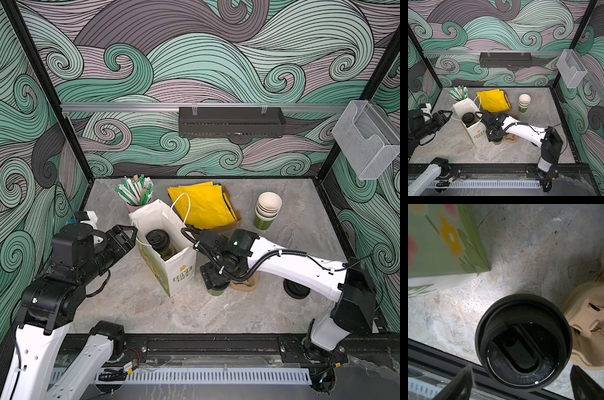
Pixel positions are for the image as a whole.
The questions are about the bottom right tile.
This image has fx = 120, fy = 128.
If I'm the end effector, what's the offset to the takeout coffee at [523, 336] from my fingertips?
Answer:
Right: 0.3 centimeters, up: 2.9 centimeters, forward: 0.7 centimeters
